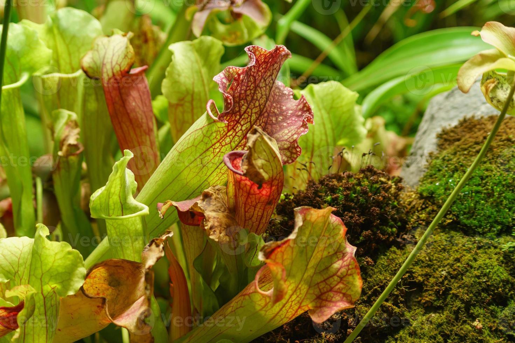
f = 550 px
Please determine how far apart the green moss clump at (353, 207) and the green leaf blade in background at (418, 55) are. Report lengths in centimetres. Roughly is fine. Number only.
22

Camera distance of the gray rock at (439, 121)? Report lengths in centimetres. Roughly is fine. Number only.
42

Next, the distance between pixel (258, 164) and the pink-tinged leaf at (229, 130). Report lengths in centimetres. Roughly is fine. Number only.
4

closest to cam between the green moss clump at (353, 207) and the green leaf blade in background at (418, 55)?
green moss clump

If I'm looking through this camera, how far away is the pink-tinged leaf at (229, 130)? Report lengths in centimetres. Roughly is fine. Number only.
28

Determine the additional camera distance of pixel (196, 77) over pixel (258, 164). Report lengths in centimetres. Roughly is fine. Number only.
9

Please tell me the depth of pixel (497, 258) as seen from the camera. Report lengths in centimetres. Roughly is fine. Number only.
31

Please tell me the depth of pixel (482, 198) as seen from the camera. Report lengths in centimetres. Roughly is fine. Number only.
33

